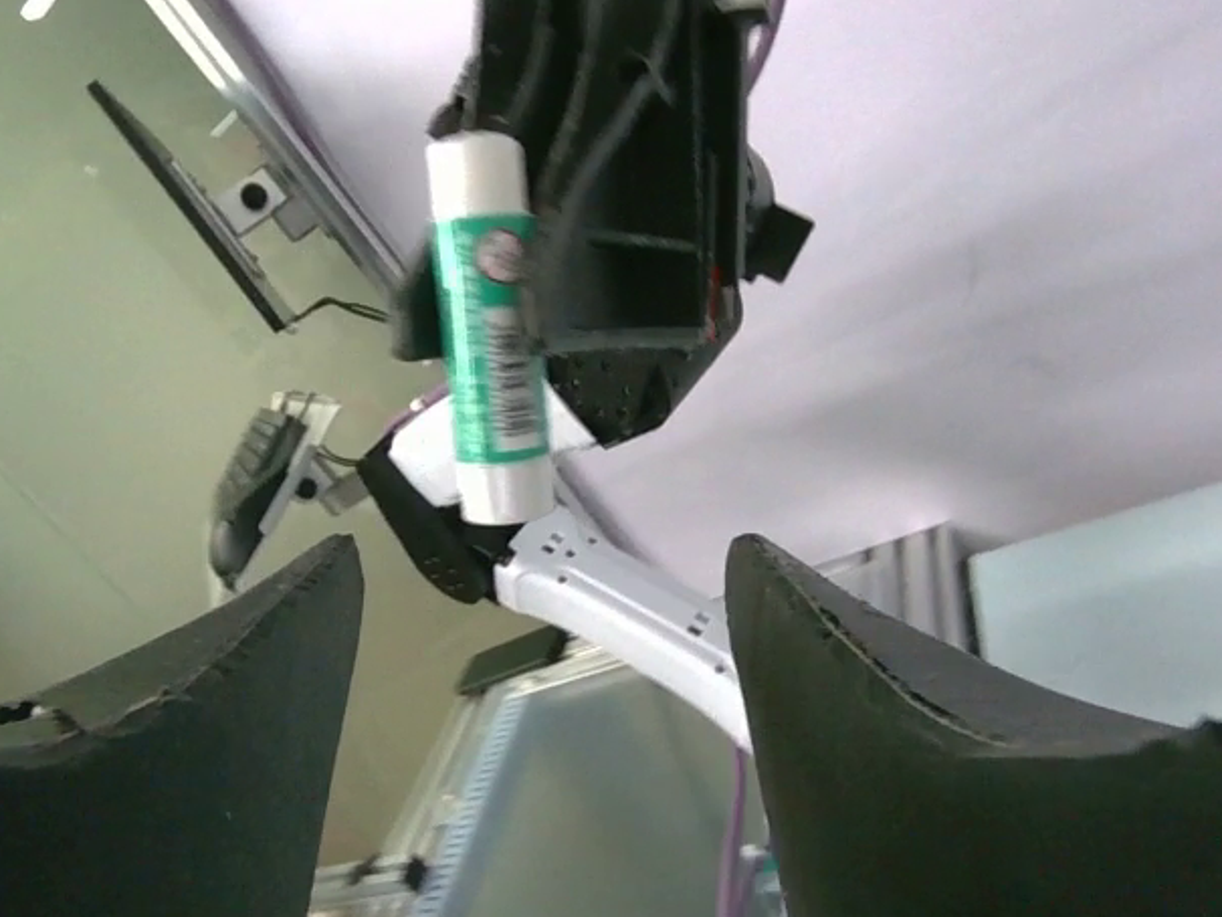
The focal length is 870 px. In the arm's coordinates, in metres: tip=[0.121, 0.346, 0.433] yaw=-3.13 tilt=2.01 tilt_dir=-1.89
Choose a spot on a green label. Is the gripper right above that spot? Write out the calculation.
Green label: pixel (497, 406)
Spot straight below the gripper: below the picture
Offset right in the picture ≈ 0.004 m
Offset up in the picture ≈ 0.022 m
Picture right, in the arm's axes = (cos(yaw), sin(yaw)) = (cos(-3.13), sin(-3.13)) = (-1.000, -0.012)
Picture up, in the arm's axes = (-sin(yaw), cos(yaw)) = (0.012, -1.000)
Move = offset right × picture right + offset up × picture up = 0.004 × (-1.000, -0.012) + 0.022 × (0.012, -1.000) = (-0.004, -0.022) m
Target = tip + move = (0.121, 0.346) + (-0.004, -0.022) = (0.117, 0.324) m
Distance to move = √((-0.004)² + (-0.022)²) = 0.022 m
Lined up (within 0.02 m)? 0.022 ≥ 0.02, so no
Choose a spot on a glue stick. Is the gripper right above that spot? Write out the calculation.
Glue stick: pixel (481, 207)
Spot straight below the gripper: below the picture
Offset right in the picture ≈ 0.022 m
Offset up in the picture ≈ 0.032 m
Picture right, in the arm's axes = (cos(yaw), sin(yaw)) = (cos(-3.13), sin(-3.13)) = (-1.000, -0.012)
Picture up, in the arm's axes = (-sin(yaw), cos(yaw)) = (0.012, -1.000)
Move = offset right × picture right + offset up × picture up = 0.022 × (-1.000, -0.012) + 0.032 × (0.012, -1.000) = (-0.022, -0.032) m
Target = tip + move = (0.121, 0.346) + (-0.022, -0.032) = (0.099, 0.314) m
Distance to move = √((-0.022)² + (-0.032)²) = 0.039 m
Lined up (within 0.02 m)? 0.039 ≥ 0.02, so no
